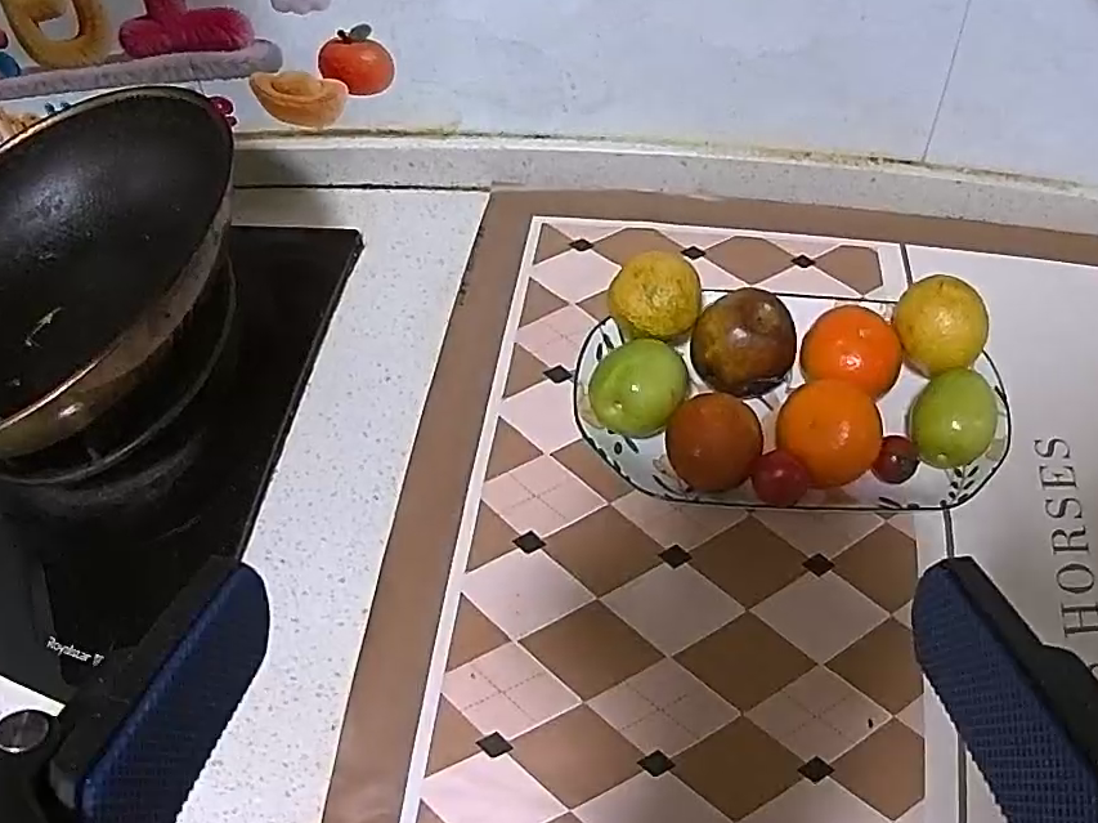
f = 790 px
For a two-finger grasp, how wide is the orange seen at (x=827, y=424)?
Answer:
60 millimetres
Give me the range from the camera to the orange seen at (x=827, y=424).
Answer:
416 millimetres
For this image, determine the depth of the green apple seen at (x=955, y=407).
Answer:
420 millimetres
